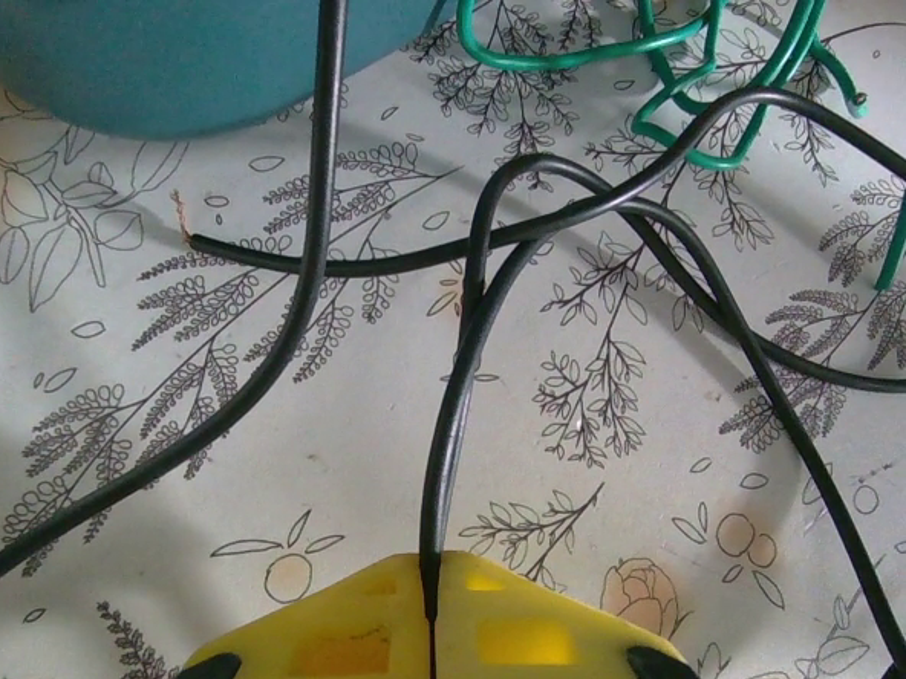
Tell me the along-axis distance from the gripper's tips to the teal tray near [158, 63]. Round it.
4 centimetres.

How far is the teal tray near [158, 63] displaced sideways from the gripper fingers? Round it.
Left by 4 centimetres.

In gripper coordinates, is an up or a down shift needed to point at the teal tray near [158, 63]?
Up.

